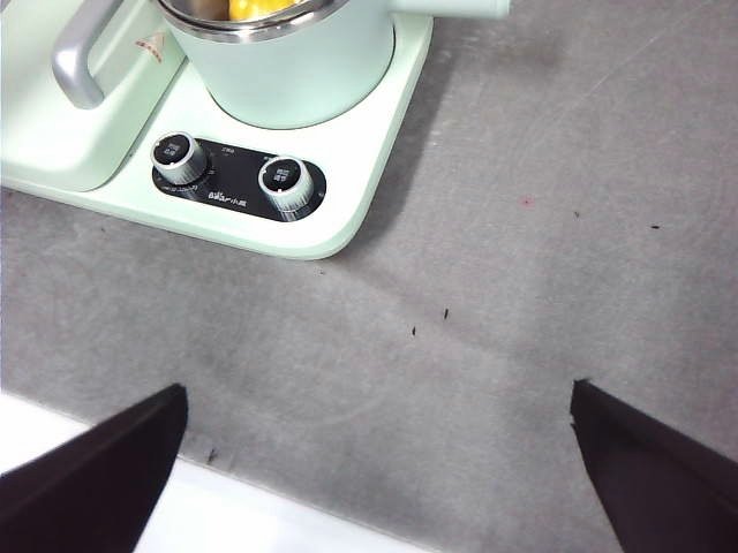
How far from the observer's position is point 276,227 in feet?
1.161

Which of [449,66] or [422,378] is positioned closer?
[422,378]

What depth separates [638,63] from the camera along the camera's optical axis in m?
0.436

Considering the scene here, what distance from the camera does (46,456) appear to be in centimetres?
8.8

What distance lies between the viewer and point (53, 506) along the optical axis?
3.14 inches

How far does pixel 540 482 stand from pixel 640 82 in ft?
1.070

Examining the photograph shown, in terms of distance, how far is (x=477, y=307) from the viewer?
0.369 metres

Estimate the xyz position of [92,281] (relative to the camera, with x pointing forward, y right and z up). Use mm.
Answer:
(423, -231, -6)

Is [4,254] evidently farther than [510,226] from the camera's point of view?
Yes

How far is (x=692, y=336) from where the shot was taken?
341 millimetres

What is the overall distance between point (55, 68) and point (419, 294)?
294 millimetres

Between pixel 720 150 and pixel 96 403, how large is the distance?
0.499 meters

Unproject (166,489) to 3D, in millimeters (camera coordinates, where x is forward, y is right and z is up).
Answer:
(348, -141, -143)

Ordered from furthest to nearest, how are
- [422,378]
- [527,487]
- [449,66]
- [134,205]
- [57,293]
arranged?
[449,66], [57,293], [134,205], [422,378], [527,487]

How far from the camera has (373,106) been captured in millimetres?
386

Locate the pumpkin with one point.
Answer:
(256,10)

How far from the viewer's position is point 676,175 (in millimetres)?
390

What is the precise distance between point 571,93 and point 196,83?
306mm
